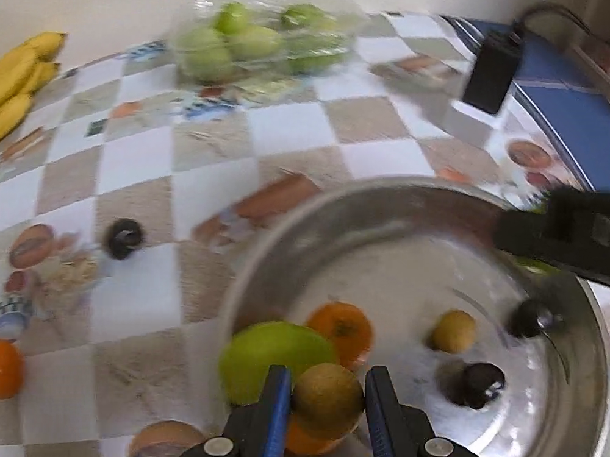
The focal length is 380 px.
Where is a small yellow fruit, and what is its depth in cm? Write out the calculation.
Pixel: (453, 331)
Edges: (445, 351), (465, 312)
Size in pixels = √((465 - 445)² + (351 - 312)²) = 44 px
Real size ≈ 2.5 cm
Depth = focal length × real size / size in pixels = 380 × 2.5 / 44 = 21.6 cm
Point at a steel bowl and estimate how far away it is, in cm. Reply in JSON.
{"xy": [377, 213], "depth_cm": 23.5}
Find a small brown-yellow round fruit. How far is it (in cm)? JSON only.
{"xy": [327, 392], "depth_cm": 11.2}
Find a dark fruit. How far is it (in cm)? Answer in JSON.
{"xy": [123, 236], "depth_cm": 21.8}
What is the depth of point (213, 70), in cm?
30.0
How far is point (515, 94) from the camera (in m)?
0.345
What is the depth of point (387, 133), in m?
0.295
